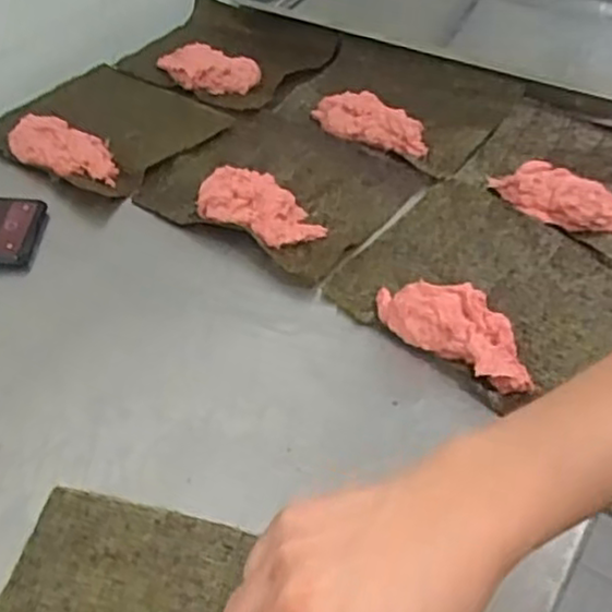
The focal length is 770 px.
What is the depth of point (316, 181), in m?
0.69
